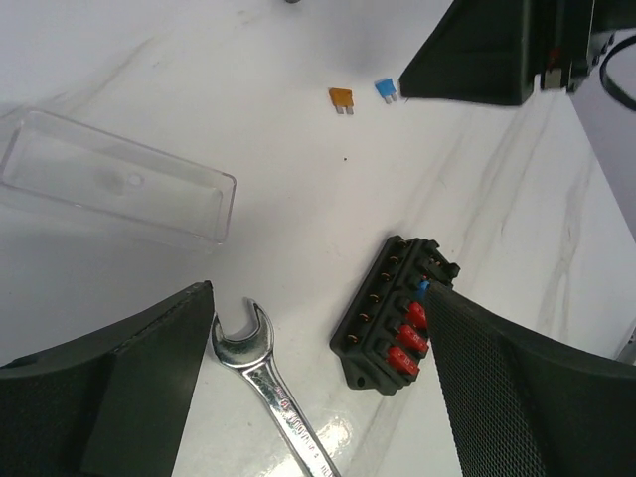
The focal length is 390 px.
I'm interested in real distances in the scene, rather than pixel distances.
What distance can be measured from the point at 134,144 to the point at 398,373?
18.6cm

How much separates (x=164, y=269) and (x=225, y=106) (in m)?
0.105

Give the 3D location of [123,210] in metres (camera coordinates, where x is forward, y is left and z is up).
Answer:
(0.186, 0.094, 0.015)

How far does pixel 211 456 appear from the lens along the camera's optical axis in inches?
7.06

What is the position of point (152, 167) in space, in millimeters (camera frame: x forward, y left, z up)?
(199, 85, 37)

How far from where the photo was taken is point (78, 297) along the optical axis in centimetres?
16.8

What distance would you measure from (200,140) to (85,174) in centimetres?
6.2

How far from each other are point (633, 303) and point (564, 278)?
0.163 meters

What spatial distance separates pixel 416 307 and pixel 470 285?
0.112 m

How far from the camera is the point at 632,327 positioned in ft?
1.519

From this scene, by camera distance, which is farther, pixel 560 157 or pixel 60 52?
pixel 560 157

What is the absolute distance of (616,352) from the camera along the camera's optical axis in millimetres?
424

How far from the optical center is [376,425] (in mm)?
232

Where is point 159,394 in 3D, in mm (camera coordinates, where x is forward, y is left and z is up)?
(101, 41, -40)

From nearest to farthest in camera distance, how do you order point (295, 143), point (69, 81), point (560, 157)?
point (69, 81), point (295, 143), point (560, 157)

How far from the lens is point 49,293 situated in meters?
0.163

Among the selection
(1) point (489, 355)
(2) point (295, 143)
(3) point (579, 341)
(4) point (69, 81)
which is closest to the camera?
(1) point (489, 355)

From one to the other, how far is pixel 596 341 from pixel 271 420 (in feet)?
1.241

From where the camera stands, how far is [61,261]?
16.8 cm

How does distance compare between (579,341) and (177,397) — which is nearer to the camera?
(177,397)

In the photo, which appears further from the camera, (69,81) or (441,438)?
(441,438)

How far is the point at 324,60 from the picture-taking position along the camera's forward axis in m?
0.288

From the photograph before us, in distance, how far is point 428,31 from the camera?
377 mm
